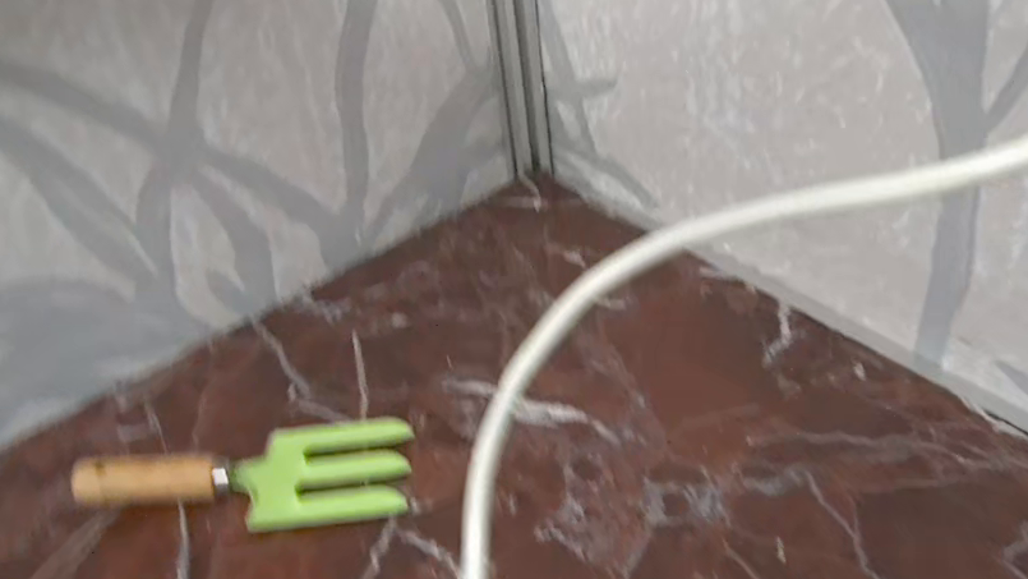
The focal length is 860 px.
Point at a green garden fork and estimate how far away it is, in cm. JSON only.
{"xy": [319, 477], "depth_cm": 50.1}
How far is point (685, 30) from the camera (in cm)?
61.8
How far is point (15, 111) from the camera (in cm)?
54.3
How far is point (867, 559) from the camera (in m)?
0.431
